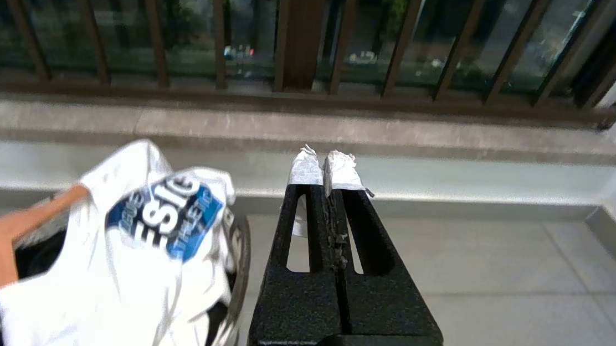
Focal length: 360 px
| sensor-to-spot at pixel [588, 202] distance | 101.0cm |
| the basket at [240, 252] depth estimate | 48.5cm |
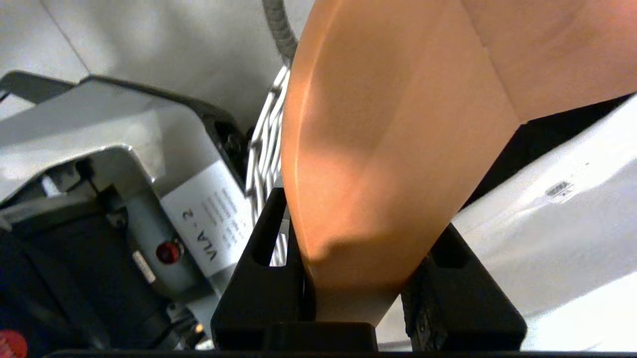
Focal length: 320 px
| sensor-to-spot at pixel [37, 281] distance | 20.8cm |
| the spot at pixel [99, 279] depth estimate | 26.9cm |
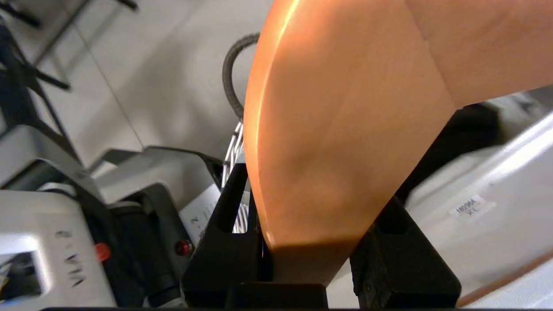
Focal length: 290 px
| sensor-to-spot at pixel [138, 234] distance | 43.6cm |
| the spot at pixel [52, 20] depth estimate | 120.0cm |
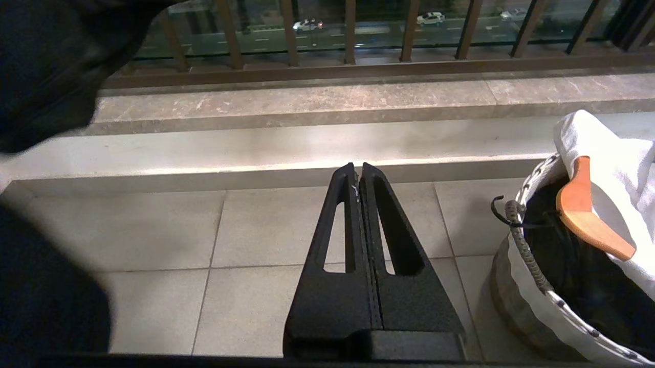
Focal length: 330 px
| sensor-to-shirt at [609, 154] distance | 51.8cm |
| the basket at [526, 266] depth estimate | 46.1cm |
